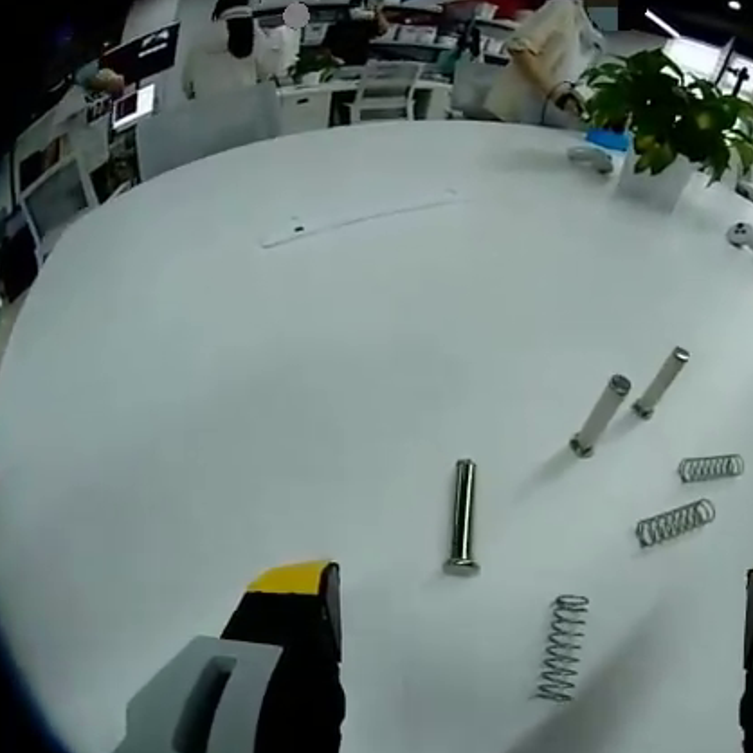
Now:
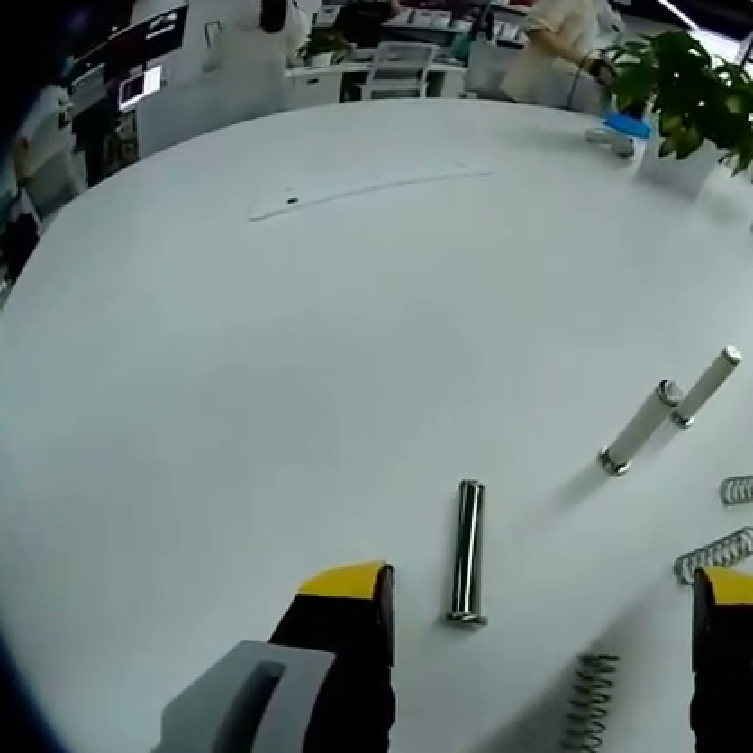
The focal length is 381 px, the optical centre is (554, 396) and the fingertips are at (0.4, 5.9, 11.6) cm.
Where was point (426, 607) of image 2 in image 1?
[426, 563]
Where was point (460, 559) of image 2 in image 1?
[457, 522]
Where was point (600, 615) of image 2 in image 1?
[571, 569]
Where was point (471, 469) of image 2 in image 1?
[464, 453]
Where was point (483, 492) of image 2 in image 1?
[475, 469]
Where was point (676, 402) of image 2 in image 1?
[627, 393]
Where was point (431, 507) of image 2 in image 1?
[427, 488]
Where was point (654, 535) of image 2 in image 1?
[617, 506]
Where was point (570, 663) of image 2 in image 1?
[547, 607]
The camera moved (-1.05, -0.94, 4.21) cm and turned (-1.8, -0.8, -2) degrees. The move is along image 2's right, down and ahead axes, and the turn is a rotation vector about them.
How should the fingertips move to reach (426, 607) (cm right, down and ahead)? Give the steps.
In image 1: (426, 563)
Lens distortion: too large to triangulate
Estimated depth ~ 12.3 cm
Right of the camera ~ -4.9 cm
Down from the camera ~ 8.0 cm
Offset = (right, down, depth) - fingertips = (-4.9, 8.0, 12.3) - (0.4, 5.9, 11.6) = (-5.3, 2.1, 0.7) cm
Between the fingers? no
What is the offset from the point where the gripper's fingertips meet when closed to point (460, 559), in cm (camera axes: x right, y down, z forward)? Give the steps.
In image 1: (457, 522)
Lens distortion: too large to triangulate
Estimated depth ~ 13.0 cm
Right of the camera ~ -3.5 cm
Down from the camera ~ 6.1 cm
Offset = (right, down, depth) - fingertips = (-3.5, 6.1, 13.0) - (0.4, 5.9, 11.6) = (-3.9, 0.2, 1.4) cm
Between the fingers? maybe
